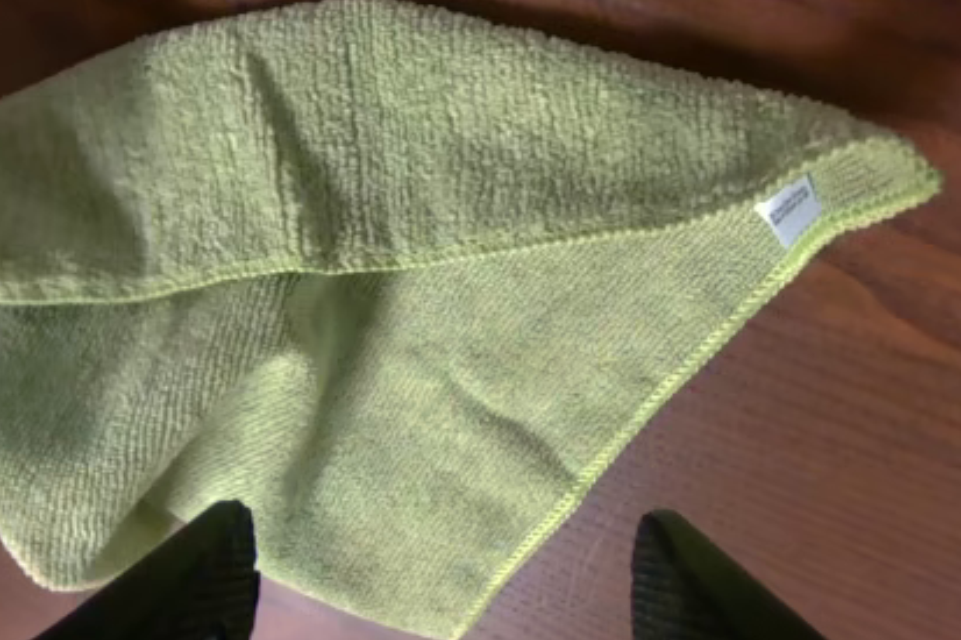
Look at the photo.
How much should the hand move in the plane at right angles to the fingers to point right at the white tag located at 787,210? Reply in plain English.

78 millimetres right and 16 millimetres up should do it.

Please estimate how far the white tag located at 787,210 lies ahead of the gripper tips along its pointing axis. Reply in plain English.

About 91 millimetres, forward only.

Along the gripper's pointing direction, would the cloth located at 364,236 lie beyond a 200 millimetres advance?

no

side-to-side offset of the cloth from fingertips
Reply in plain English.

21 millimetres left or so.

